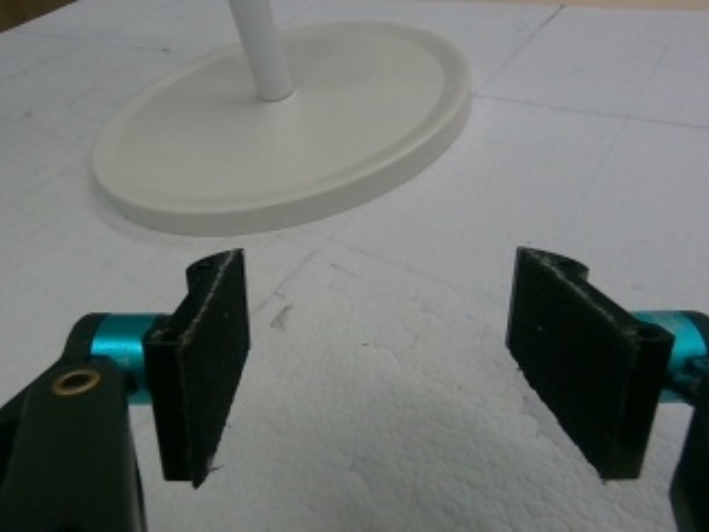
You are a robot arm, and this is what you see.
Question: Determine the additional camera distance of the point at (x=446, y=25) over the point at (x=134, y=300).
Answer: 0.151 meters

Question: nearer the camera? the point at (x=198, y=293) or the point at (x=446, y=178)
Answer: the point at (x=198, y=293)

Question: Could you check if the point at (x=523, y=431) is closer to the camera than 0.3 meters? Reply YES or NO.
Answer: YES

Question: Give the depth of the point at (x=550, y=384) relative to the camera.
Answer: 0.087 meters

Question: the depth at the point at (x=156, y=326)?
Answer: 0.072 meters

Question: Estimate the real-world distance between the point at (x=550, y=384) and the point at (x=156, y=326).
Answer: 0.068 meters

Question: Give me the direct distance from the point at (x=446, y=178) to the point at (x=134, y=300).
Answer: 0.135 meters

